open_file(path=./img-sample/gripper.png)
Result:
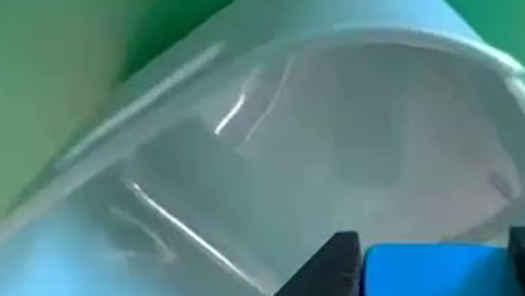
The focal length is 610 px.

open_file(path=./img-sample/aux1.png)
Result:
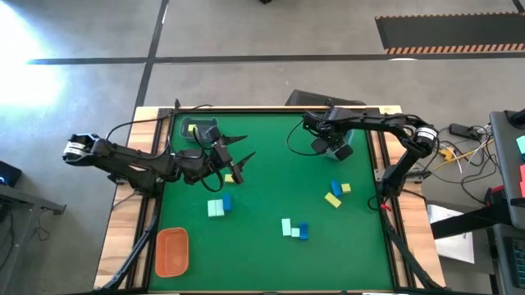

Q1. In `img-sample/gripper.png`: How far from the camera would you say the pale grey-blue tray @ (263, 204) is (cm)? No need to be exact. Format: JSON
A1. {"estimate_cm": 16}

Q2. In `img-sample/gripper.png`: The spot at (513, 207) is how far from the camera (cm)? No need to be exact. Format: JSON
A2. {"estimate_cm": 16}

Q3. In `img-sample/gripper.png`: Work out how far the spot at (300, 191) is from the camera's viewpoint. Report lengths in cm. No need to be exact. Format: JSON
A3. {"estimate_cm": 16}

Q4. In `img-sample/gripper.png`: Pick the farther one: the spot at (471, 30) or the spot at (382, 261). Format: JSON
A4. {"estimate": "spot at (471, 30)"}

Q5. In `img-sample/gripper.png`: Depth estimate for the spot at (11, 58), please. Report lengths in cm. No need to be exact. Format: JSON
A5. {"estimate_cm": 15}

